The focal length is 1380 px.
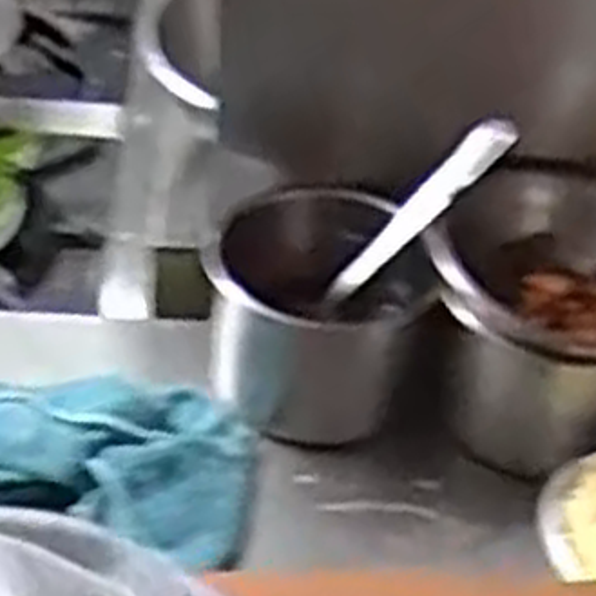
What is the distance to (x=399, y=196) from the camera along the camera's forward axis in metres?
0.753

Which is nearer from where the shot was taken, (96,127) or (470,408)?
(470,408)

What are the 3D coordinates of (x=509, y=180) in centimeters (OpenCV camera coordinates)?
(11.3, -6.3, 74.6)

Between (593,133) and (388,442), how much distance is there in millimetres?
234

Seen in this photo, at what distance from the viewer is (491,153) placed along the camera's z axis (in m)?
0.749

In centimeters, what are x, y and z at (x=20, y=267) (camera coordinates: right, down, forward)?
(-21.0, -2.3, 103.4)

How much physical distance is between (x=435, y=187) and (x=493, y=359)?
102mm

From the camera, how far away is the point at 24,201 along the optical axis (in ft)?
3.423

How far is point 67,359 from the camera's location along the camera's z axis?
2.534 feet

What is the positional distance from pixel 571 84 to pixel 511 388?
0.224 metres

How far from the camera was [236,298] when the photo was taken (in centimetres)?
70.4

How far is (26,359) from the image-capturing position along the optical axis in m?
0.764

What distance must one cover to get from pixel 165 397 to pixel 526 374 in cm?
18.7

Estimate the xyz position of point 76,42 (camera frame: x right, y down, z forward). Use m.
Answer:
(-0.220, -0.255, 1.362)

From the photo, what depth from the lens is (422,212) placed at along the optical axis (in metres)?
0.758

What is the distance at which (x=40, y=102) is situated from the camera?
3.970ft

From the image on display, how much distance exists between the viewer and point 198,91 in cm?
76.3

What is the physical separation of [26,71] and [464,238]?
25.45 inches

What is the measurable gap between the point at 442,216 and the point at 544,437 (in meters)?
0.128

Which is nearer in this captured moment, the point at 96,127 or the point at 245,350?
the point at 245,350

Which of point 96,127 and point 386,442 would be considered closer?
point 386,442
